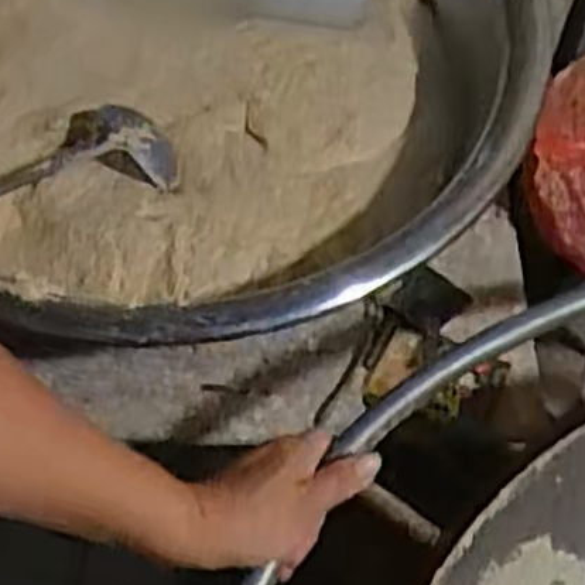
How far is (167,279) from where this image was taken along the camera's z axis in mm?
756

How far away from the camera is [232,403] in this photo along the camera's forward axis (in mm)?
797

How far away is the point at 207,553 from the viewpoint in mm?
529

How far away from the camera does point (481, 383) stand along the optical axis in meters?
0.81

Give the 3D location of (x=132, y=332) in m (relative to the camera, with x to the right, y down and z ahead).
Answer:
(-0.106, 0.027, 0.636)

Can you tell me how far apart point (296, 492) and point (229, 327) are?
0.14 meters

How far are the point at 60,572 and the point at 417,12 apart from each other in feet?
3.07

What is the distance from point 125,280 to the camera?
0.76 meters

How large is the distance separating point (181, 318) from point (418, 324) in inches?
11.12

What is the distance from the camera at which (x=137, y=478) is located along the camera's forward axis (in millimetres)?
512

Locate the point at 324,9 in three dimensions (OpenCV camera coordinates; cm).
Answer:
(2.9, -26.8, 93.9)

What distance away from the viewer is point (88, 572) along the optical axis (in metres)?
1.39

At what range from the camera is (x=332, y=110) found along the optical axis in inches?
34.41

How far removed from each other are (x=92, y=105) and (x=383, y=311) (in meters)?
0.31

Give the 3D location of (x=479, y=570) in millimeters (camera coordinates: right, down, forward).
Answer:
(102, 152, 528)

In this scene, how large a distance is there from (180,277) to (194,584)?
749mm

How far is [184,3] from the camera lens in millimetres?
932

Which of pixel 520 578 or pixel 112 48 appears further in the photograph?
pixel 112 48

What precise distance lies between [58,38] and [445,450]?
51.9 cm
